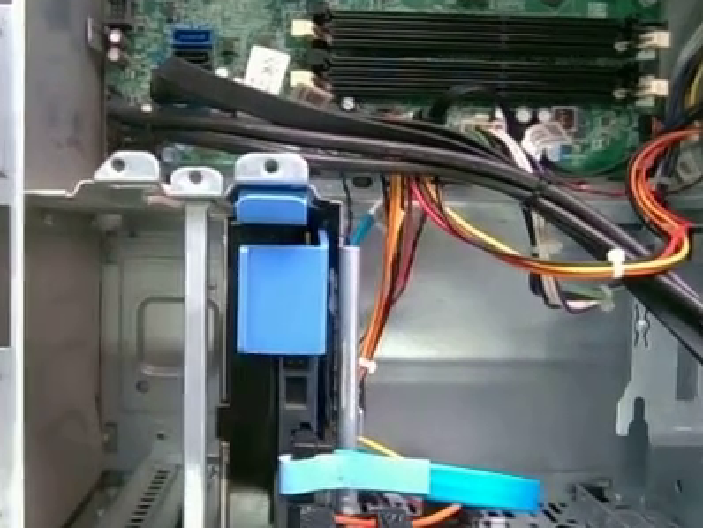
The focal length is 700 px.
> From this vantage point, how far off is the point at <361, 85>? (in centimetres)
29.9 centimetres
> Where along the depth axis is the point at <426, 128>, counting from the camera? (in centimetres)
25.1 centimetres
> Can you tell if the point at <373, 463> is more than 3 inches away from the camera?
yes
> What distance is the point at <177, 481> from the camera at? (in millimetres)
286 millimetres
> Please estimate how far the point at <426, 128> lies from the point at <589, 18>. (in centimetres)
11.4 centimetres
